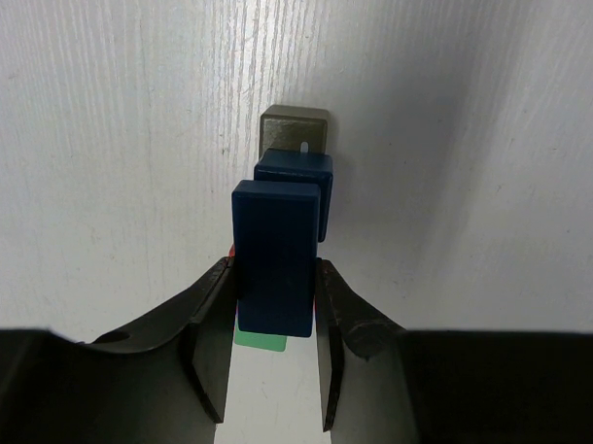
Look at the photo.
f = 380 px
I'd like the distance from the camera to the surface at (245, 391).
roughly 275 millimetres

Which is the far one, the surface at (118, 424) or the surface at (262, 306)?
the surface at (262, 306)

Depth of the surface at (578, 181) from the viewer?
roughly 193 millimetres

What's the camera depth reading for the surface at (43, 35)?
roughly 185 millimetres

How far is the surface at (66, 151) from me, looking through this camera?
roughly 209 millimetres

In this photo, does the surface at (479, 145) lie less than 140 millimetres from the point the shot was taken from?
no

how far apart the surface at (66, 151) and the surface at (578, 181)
roughly 272 millimetres

